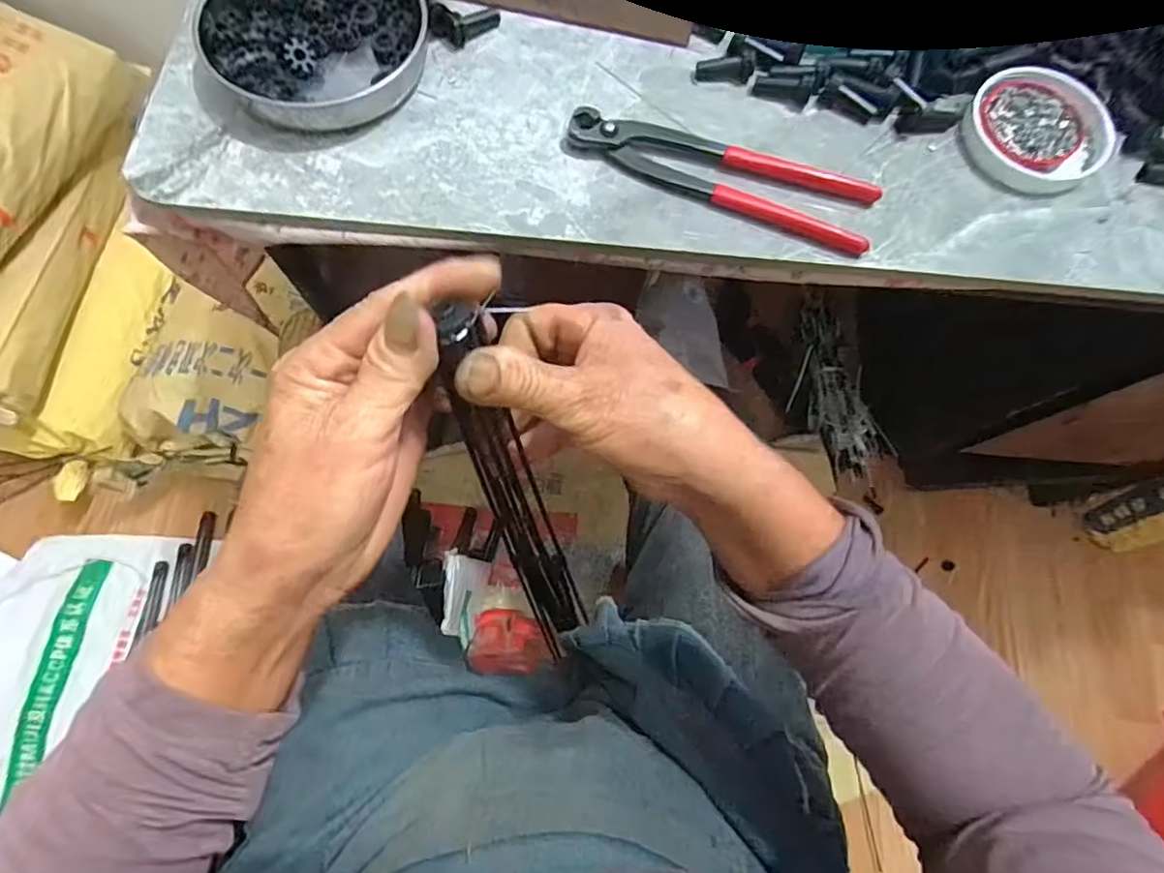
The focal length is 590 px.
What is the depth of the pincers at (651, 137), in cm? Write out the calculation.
Edges: (569, 117), (876, 202)
Actual size ~ 20.1 cm
Size in pixels = sqrt((876 - 569)**2 + (202 - 117)**2) = 319 px
Depth = focal length * actual size / size in pixels = 590 * 20.1 / 319 = 37.2 cm
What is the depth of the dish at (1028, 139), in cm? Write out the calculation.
Edges: (959, 134), (1117, 134)
Actual size ~ 10.4 cm
Size in pixels = 1117 - 959 = 158 px
Depth = focal length * actual size / size in pixels = 590 * 10.4 / 158 = 38.8 cm
